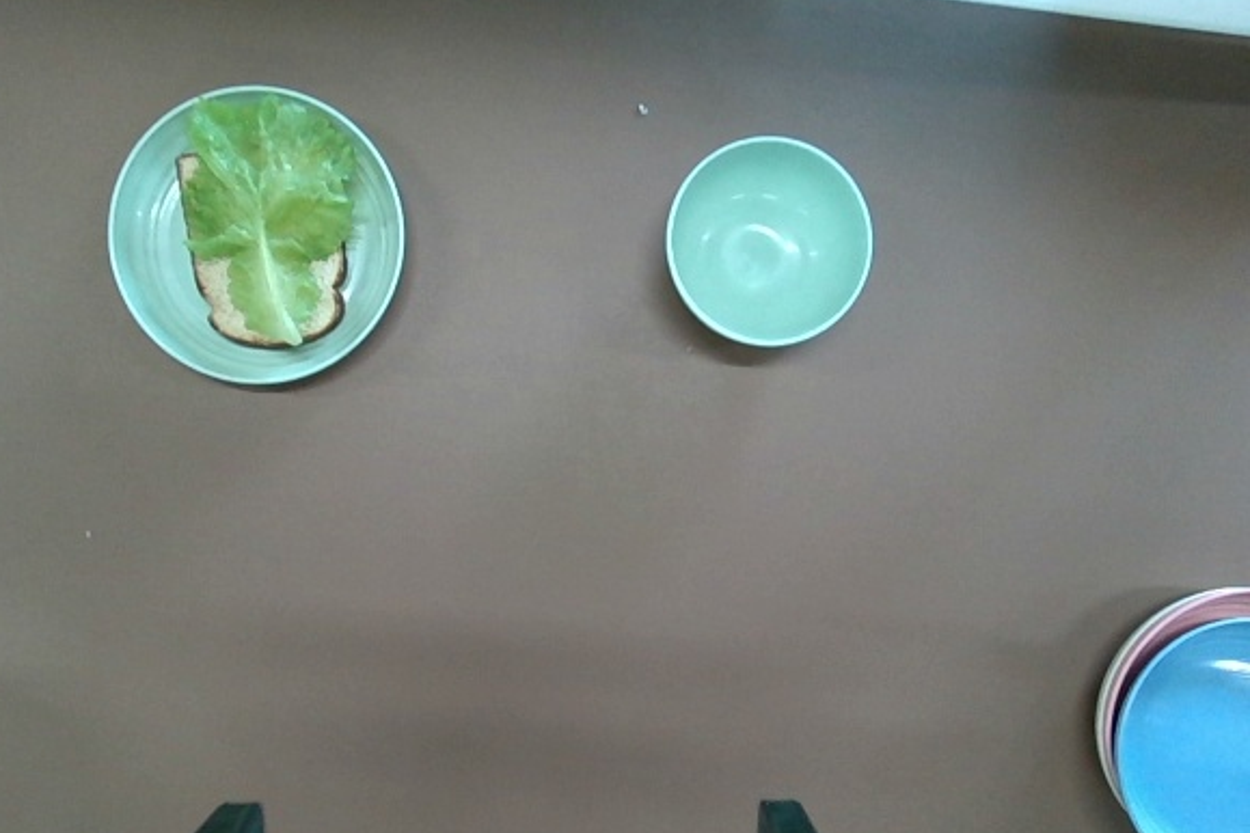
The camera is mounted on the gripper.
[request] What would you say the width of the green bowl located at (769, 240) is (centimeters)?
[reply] Around 13.5 cm
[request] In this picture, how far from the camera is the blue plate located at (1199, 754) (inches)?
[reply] Around 23.3 in
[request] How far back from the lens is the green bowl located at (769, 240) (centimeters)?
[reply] Around 57.2 cm
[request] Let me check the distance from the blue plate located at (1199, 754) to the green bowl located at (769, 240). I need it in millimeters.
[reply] Around 477 mm
